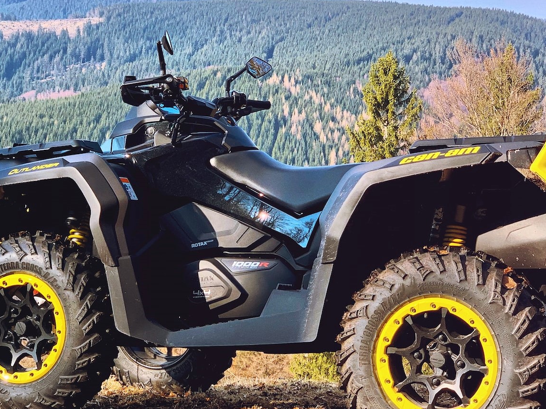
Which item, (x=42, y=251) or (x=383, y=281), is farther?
(x=42, y=251)

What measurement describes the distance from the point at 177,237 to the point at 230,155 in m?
0.64

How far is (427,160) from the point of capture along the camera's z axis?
156 inches

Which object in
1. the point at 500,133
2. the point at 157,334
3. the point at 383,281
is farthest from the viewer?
the point at 500,133

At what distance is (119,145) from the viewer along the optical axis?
5533mm

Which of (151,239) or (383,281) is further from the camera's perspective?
(151,239)

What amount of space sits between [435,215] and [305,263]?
0.88 meters

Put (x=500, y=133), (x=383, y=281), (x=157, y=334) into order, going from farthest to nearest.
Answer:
(x=500, y=133)
(x=157, y=334)
(x=383, y=281)

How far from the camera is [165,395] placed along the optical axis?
6.30m

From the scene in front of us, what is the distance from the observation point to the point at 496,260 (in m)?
3.93

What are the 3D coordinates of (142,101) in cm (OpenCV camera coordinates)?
(-92, -72, 552)

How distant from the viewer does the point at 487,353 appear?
12.1ft

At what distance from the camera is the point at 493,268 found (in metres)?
3.76

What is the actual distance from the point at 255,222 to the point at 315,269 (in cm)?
78

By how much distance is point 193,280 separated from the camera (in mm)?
5016

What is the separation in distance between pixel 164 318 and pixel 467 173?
212 centimetres

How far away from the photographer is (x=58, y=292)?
16.0ft

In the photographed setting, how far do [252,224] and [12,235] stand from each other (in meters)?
1.77

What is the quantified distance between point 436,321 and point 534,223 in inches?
27.6

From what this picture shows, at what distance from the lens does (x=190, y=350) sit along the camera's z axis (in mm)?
6473

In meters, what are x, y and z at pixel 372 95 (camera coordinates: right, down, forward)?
(4.20, -4.61, 33.53)

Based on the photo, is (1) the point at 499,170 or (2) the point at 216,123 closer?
(1) the point at 499,170

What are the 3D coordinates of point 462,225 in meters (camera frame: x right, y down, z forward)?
(1.02, 0.12, 4.27)
